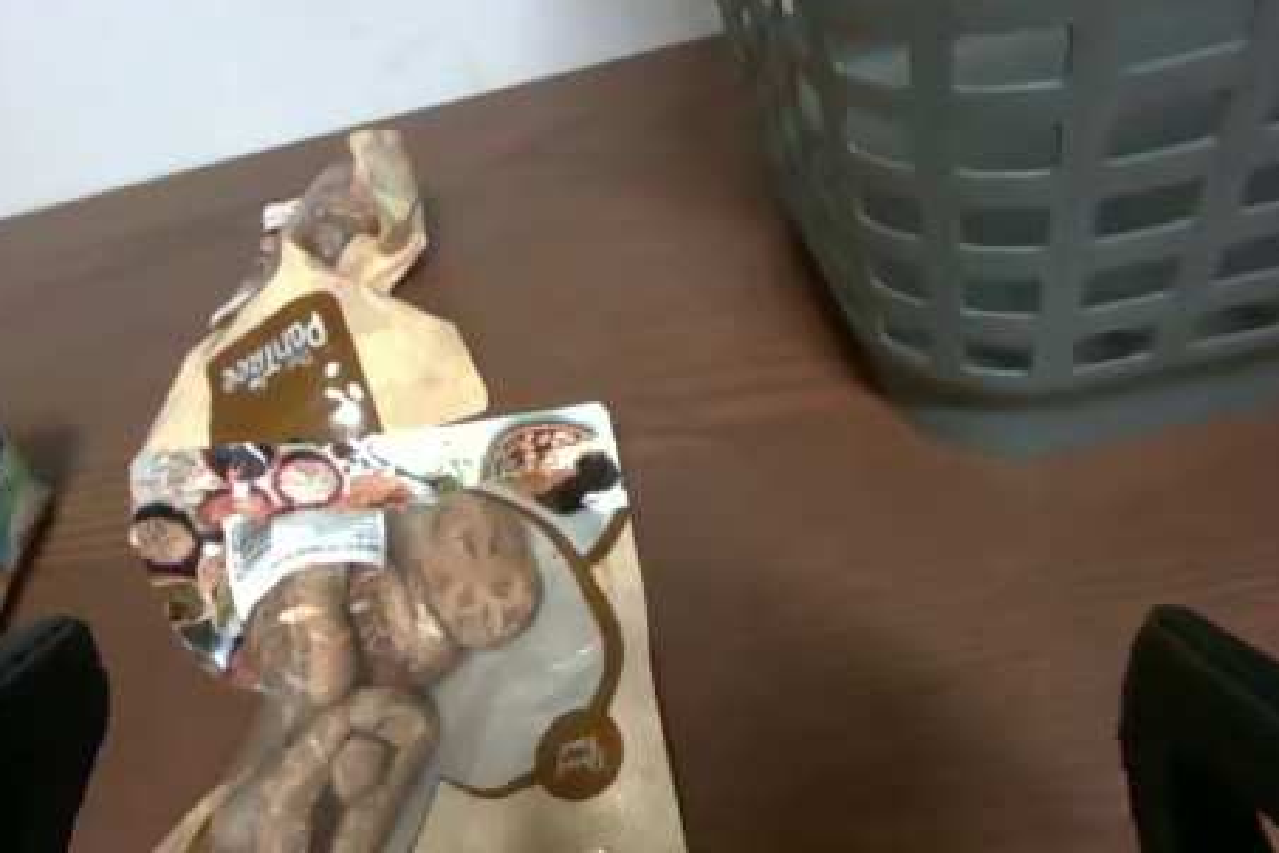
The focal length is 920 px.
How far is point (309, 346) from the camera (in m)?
0.362
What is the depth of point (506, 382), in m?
0.382
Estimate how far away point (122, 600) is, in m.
0.341
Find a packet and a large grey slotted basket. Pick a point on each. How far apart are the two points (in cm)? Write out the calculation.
Packet: pixel (407, 594), depth ~ 25.7 cm
Large grey slotted basket: pixel (1085, 35), depth ~ 17.4 cm
Offset in the image plane ~ 19.1 cm
Depth offset = 25.7 - 17.4 = 8.3 cm
Distance = sqrt(offset in the image plane**2 + depth offset**2) = sqrt(19.1**2 + 8.3**2) = 20.8 cm
